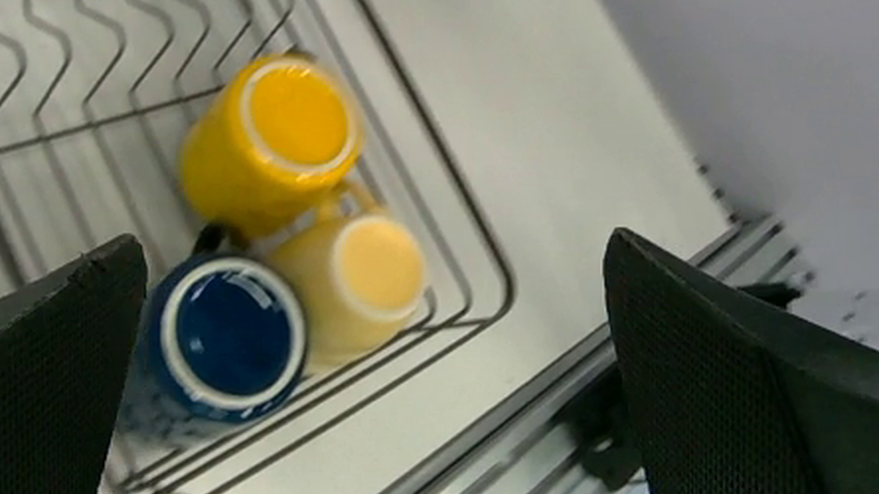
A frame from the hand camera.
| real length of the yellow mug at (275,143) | 11 cm |
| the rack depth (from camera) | 47 cm |
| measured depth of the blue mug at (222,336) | 36 cm |
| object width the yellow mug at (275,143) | 8 cm |
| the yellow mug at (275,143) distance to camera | 41 cm |
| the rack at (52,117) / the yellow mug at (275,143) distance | 15 cm |
